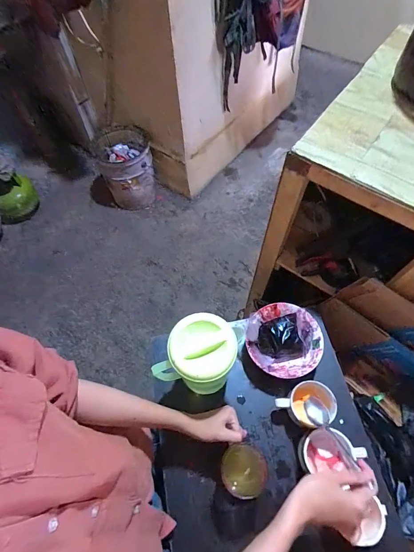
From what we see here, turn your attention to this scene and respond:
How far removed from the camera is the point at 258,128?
1933mm

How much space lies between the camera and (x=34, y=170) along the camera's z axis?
6.151 feet

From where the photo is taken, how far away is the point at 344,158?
0.521 meters

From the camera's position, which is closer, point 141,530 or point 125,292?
point 141,530

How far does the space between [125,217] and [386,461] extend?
1591mm

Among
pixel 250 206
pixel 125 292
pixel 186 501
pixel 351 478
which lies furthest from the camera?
pixel 250 206

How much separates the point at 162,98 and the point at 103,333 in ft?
3.840

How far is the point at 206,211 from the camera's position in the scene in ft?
5.786

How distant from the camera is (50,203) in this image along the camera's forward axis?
6.183 ft

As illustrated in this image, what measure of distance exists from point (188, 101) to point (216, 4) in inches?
14.78

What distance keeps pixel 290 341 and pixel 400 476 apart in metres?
0.338

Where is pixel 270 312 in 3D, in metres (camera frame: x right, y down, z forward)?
(0.139, 0.079, 0.673)

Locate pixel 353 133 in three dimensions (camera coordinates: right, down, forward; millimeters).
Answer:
(264, -257, 553)

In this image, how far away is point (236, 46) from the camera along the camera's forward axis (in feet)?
4.301

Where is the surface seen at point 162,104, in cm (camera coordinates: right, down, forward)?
(-22.1, -85.5, 153.7)

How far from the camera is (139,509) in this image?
429mm

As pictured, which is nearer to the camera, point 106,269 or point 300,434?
point 300,434

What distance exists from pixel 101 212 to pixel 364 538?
1.802m

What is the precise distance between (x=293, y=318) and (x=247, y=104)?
4.672 ft

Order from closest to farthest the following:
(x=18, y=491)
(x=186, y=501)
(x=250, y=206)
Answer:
(x=18, y=491), (x=186, y=501), (x=250, y=206)

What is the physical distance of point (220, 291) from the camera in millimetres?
1501

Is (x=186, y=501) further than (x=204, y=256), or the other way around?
(x=204, y=256)

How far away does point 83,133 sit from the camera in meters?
1.836
